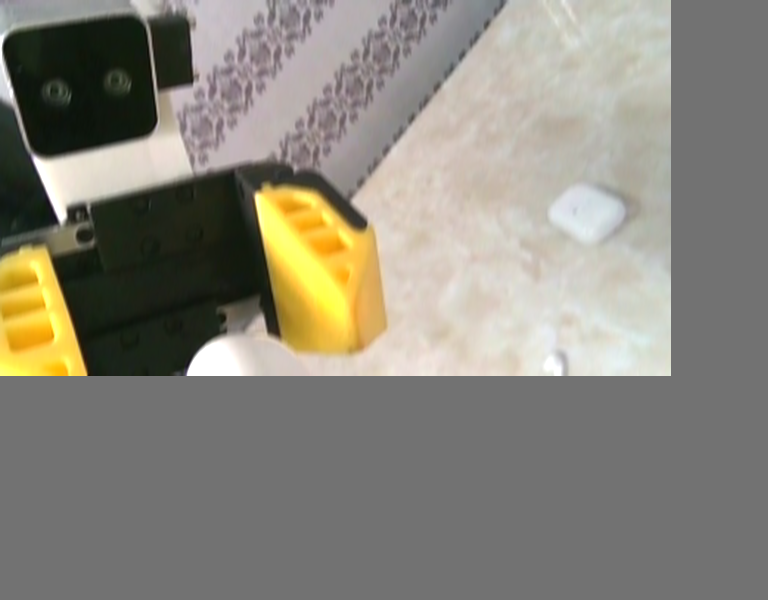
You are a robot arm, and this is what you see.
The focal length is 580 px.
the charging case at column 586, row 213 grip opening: 5.4 centimetres.
